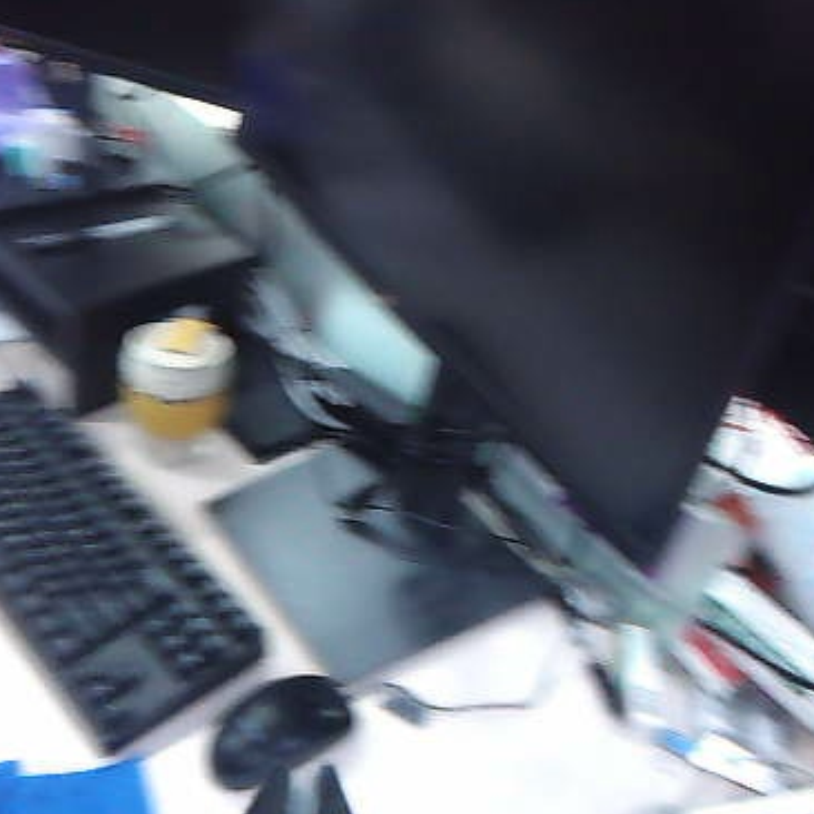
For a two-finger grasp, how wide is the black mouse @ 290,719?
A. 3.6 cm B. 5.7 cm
B
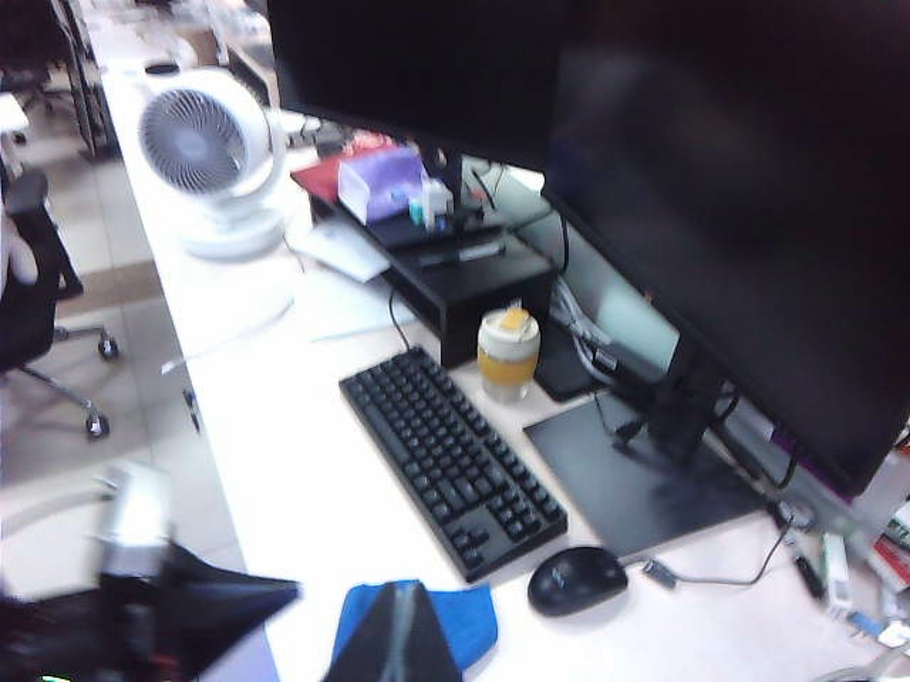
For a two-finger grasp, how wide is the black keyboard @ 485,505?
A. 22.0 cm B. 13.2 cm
B
